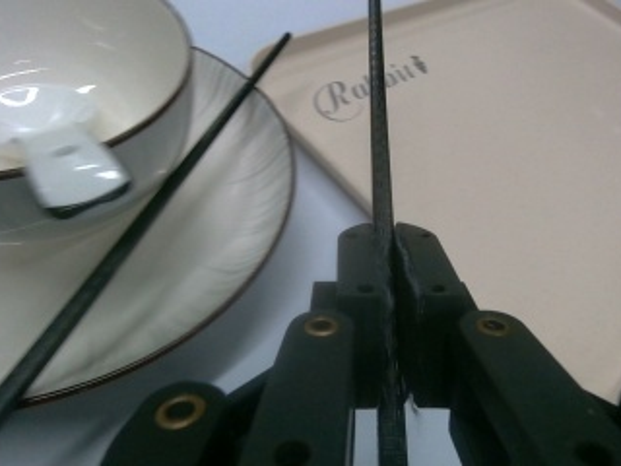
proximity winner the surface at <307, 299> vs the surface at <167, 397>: the surface at <167, 397>
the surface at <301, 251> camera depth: 19.3 cm
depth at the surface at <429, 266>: 8.3 cm
